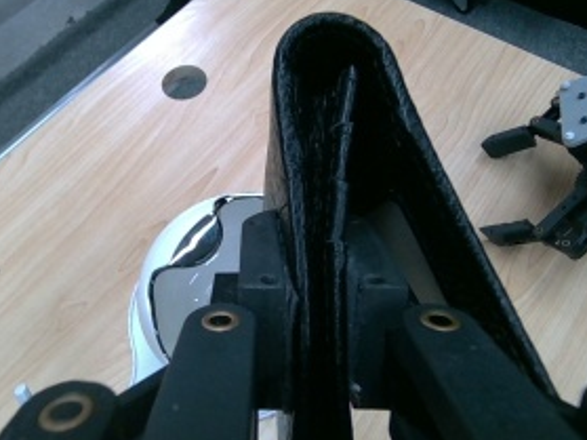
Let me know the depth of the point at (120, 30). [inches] 53.7 in
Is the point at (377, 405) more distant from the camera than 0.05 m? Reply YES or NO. YES
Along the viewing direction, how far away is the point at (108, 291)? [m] 0.380 m
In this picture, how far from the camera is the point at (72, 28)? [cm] 136.2 cm
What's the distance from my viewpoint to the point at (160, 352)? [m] 0.267 m
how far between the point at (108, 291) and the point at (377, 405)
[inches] 13.6 in
